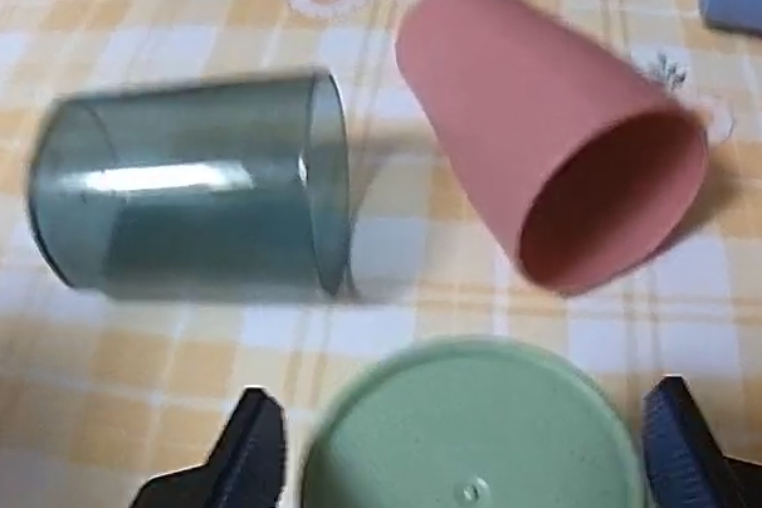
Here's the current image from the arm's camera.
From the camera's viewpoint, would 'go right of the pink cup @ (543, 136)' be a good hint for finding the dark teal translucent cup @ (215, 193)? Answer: no
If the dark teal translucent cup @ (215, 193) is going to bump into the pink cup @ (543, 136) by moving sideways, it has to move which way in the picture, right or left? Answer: right
